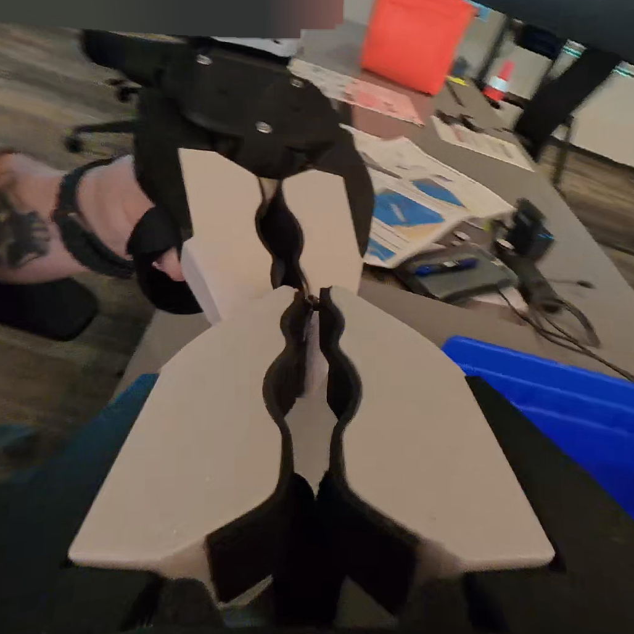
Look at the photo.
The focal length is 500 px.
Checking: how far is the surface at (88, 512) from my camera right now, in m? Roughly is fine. Looks like 0.07 m.
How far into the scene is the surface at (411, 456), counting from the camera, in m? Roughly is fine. 0.08 m.
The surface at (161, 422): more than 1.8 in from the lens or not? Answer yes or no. yes
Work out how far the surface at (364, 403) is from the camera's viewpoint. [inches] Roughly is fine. I'd say 3 in.
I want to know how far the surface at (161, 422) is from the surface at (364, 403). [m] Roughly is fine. Best guess: 0.04 m.
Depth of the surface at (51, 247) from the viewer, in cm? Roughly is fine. The surface at (51, 247) sits about 36 cm away.
